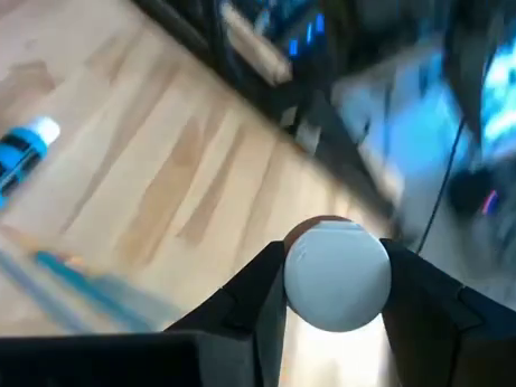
(1) How far does the small paint tube at (336, 275) sit to either side of the jaws in cm? Tell me briefly.
Solution: Probably 0.3 cm left.
